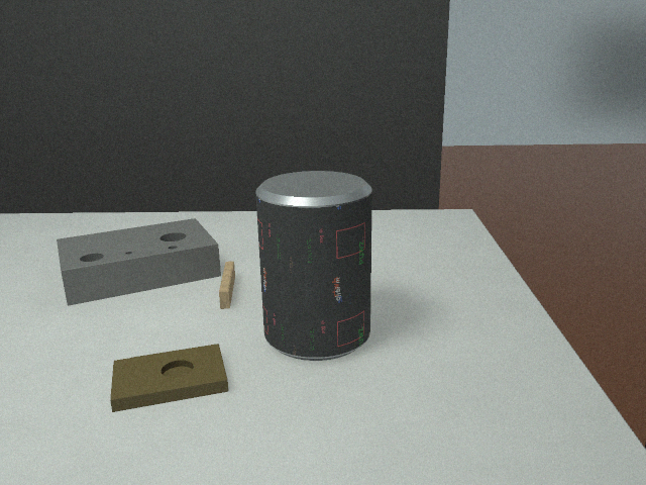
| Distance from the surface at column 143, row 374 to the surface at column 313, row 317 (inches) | 4.2 |
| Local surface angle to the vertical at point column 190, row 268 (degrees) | 0 |
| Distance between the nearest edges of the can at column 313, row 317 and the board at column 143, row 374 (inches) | 1.3 |
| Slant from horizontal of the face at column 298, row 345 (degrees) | 90 |
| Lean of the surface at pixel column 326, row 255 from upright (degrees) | 0 |
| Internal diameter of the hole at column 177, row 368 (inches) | 0.8 |
